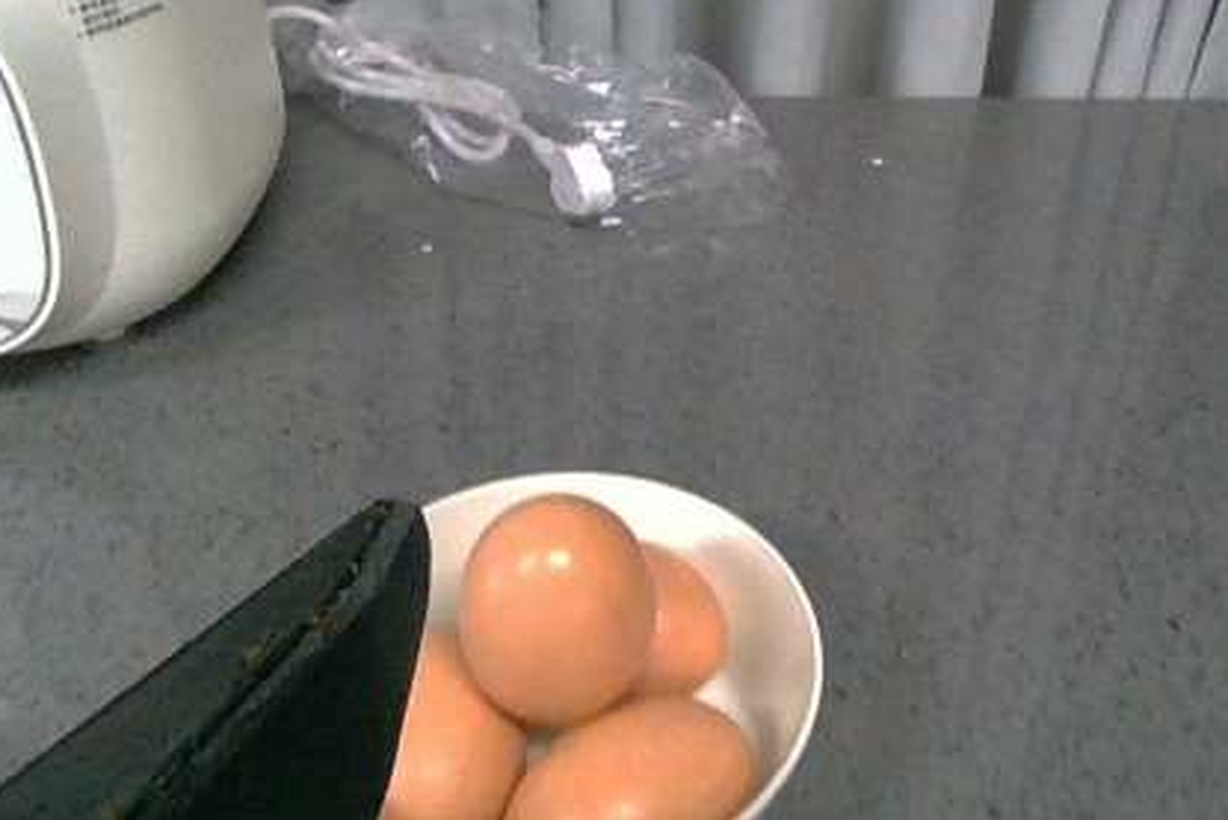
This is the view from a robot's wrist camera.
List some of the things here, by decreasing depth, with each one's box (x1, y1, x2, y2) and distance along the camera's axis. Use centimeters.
1. white power cord: [269, 6, 618, 216], 55.0 cm
2. brown egg: [636, 545, 728, 696], 28.7 cm
3. brown egg: [459, 494, 654, 725], 24.2 cm

